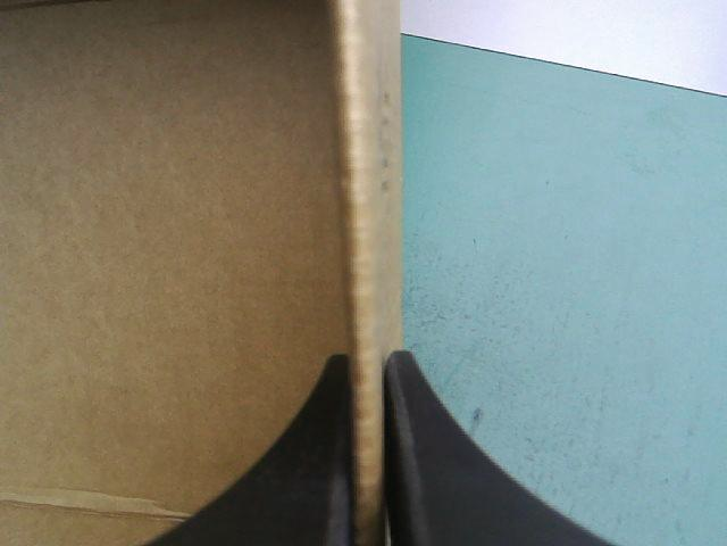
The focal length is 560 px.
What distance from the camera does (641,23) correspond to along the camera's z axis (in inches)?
22.33

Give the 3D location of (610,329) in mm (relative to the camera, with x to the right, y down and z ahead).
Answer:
(195, 65, 443)

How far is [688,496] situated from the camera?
1.272ft

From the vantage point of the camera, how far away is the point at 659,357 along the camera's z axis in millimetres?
431

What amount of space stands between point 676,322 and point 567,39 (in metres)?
0.302

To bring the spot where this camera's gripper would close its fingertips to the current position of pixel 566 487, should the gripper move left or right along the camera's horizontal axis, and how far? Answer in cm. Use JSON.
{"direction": "right", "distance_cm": 14.1}

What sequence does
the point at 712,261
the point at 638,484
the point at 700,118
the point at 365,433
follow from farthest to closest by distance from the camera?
the point at 700,118 > the point at 712,261 > the point at 638,484 > the point at 365,433

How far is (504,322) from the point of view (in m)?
0.452

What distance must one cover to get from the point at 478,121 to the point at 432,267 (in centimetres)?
16.3

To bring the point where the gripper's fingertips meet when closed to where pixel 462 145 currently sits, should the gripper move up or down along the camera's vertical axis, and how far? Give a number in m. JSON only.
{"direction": "up", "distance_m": 0.128}

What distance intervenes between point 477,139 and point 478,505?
0.495 meters

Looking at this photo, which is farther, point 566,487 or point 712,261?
point 712,261

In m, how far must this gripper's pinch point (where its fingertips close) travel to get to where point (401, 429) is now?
0.035

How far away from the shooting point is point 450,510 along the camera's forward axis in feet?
0.217

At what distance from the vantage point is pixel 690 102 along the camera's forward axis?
0.535 metres

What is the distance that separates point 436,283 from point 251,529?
417mm

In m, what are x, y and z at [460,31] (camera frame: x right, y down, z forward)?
(0.103, -0.225, 0.592)

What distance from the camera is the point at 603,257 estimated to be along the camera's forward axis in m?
0.471

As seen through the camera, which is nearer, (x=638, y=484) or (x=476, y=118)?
(x=638, y=484)

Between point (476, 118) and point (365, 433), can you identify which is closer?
point (365, 433)

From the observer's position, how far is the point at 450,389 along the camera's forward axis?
1.417 feet

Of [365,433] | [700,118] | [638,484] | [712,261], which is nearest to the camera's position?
[365,433]

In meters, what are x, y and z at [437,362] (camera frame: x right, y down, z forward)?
(0.059, 0.091, 0.442)

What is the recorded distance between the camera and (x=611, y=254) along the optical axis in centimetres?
47.2

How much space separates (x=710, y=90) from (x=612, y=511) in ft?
1.303

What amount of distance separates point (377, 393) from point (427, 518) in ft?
0.114

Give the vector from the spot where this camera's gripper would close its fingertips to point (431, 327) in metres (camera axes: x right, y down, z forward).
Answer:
(0.054, 0.034, 0.333)
